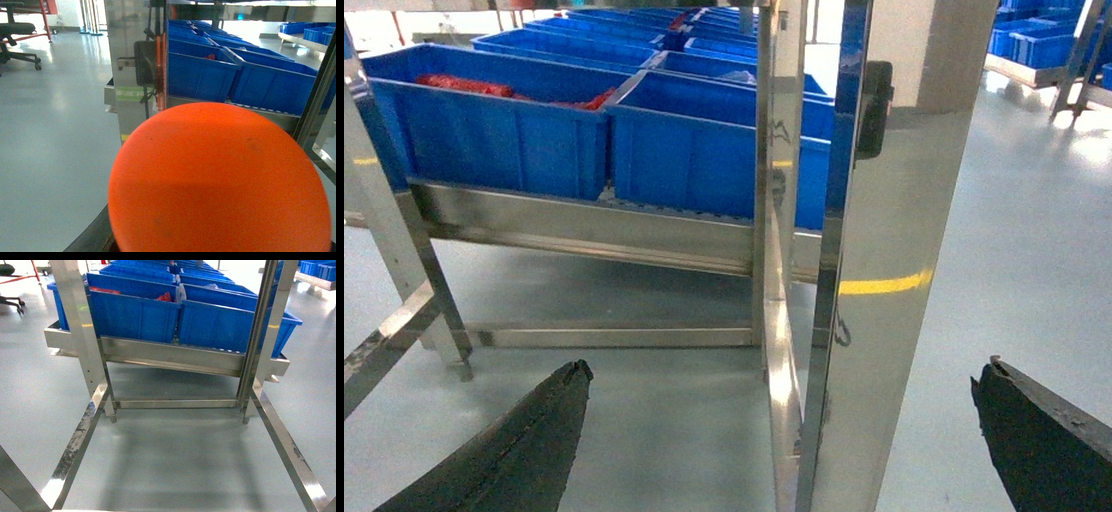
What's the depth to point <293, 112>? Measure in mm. Roughly 922 mm from the viewpoint.
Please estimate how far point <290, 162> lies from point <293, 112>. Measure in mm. Roughly 988 mm.
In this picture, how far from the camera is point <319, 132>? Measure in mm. 754 mm.
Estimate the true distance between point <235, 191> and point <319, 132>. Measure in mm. approx 859 mm
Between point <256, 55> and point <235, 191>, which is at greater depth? Point <256, 55> lies farther out.
